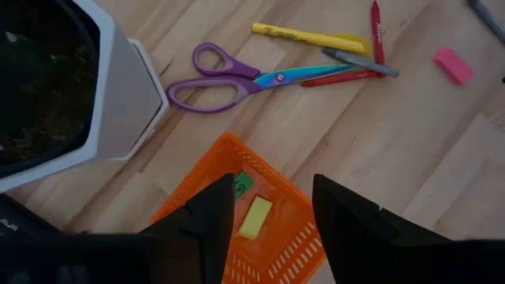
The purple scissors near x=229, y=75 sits 28 cm from the camera.
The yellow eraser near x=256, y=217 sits 28 cm from the camera.
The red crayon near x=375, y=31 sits 29 cm from the camera.
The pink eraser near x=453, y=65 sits 30 cm from the camera.
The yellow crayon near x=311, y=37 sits 28 cm from the camera.
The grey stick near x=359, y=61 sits 29 cm from the camera.
